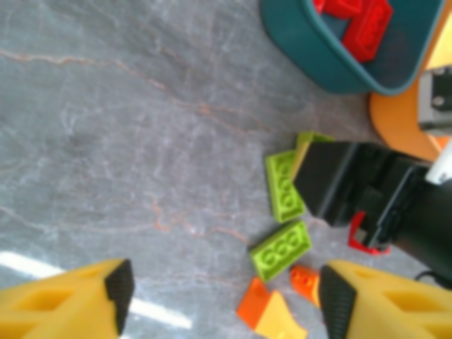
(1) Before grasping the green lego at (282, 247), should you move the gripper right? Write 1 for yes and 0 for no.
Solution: 1
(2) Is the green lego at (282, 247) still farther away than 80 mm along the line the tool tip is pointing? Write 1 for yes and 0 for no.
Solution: 1
